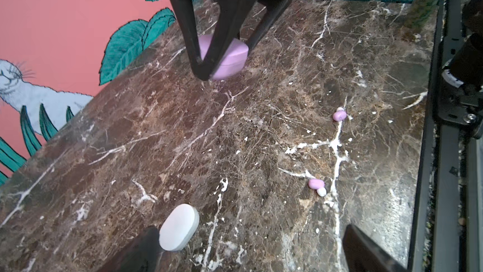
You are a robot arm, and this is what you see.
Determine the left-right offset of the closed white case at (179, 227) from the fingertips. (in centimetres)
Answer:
Left 9.5 centimetres
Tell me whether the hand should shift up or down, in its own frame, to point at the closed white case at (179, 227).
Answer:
Down
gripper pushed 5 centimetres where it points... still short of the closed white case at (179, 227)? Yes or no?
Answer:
Yes
